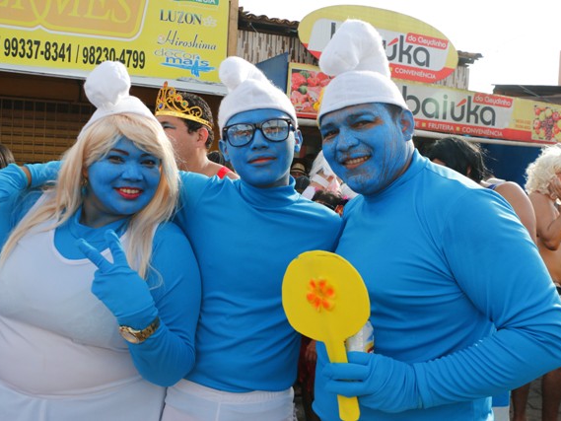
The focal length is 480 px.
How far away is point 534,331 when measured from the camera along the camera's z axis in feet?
3.73

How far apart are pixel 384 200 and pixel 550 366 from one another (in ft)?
2.04

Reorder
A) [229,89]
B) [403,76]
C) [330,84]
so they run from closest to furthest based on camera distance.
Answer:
[330,84] → [229,89] → [403,76]

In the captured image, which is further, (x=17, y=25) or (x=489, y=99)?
(x=489, y=99)

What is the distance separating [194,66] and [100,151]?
536cm

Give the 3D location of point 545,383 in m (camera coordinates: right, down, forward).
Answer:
(1.92, 1.25, 3.47)

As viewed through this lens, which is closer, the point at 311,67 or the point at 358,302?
the point at 358,302

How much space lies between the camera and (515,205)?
283 centimetres

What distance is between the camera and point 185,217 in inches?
72.3

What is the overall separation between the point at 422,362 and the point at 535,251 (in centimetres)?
41

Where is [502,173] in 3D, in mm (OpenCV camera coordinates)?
(4536, -766, 9835)

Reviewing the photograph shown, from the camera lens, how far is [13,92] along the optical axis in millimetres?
7130

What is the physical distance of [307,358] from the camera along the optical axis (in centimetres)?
257

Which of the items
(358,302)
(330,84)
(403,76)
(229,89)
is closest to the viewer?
(358,302)

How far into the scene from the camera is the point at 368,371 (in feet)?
3.94

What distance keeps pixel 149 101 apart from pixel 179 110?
15.1ft

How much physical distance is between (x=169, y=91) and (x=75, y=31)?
3.58 m

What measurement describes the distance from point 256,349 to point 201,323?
213mm

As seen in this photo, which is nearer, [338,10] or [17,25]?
[17,25]

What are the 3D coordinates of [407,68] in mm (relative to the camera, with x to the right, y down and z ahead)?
(2312, -2582, 8757)

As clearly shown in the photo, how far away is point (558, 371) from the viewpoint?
3404 millimetres

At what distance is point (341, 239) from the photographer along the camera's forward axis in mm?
1635

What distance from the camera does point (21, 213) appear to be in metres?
1.79
